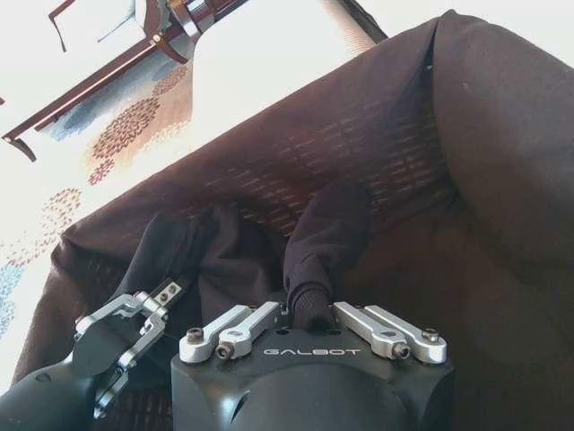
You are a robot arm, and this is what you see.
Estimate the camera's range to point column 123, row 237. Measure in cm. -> 35.8 cm
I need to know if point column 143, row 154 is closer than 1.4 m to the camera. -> no
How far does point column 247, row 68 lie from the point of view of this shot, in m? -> 0.894 m
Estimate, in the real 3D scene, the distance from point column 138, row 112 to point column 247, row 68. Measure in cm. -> 170.6 cm
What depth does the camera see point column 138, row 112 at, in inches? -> 91.6 in
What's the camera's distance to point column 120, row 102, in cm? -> 260.4 cm
